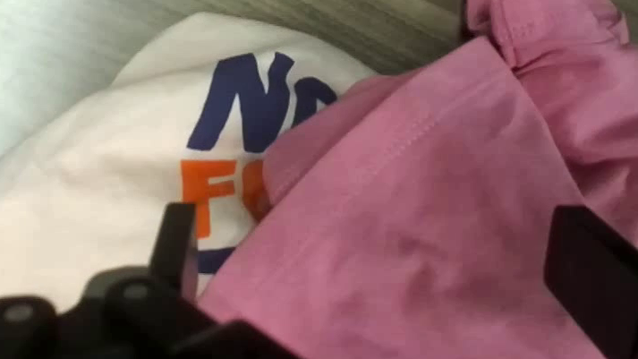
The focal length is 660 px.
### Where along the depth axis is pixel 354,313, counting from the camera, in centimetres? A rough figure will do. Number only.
22

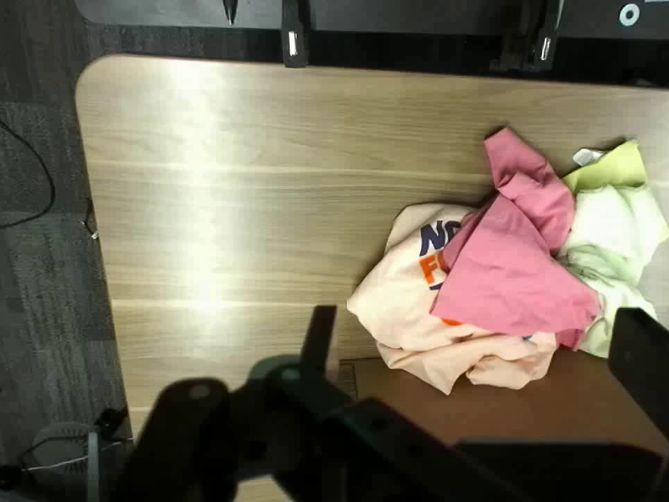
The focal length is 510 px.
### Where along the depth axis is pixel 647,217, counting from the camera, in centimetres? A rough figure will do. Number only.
58

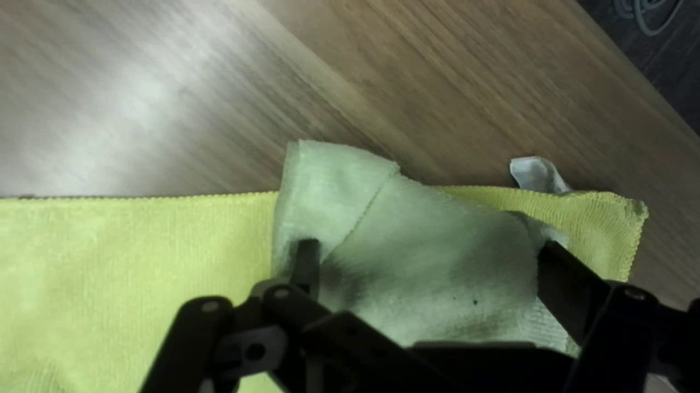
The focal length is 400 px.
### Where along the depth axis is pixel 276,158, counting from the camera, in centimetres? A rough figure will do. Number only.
18

